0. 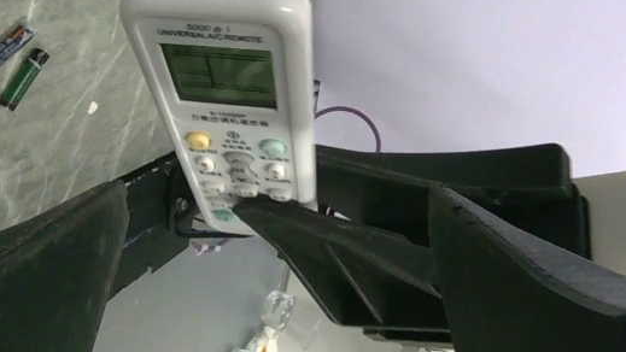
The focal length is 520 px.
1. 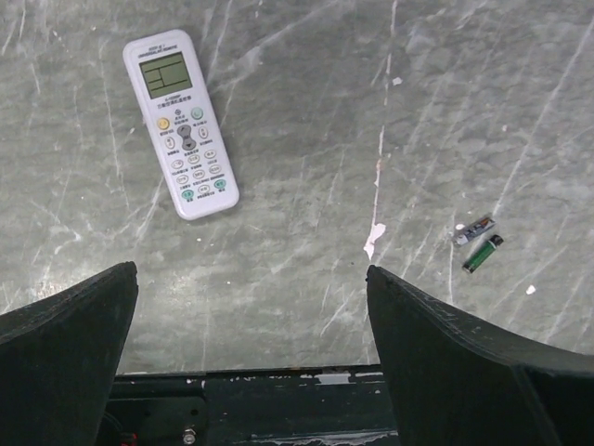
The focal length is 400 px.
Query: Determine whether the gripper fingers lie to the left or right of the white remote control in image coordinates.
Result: right
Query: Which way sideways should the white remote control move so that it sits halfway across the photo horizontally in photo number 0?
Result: right
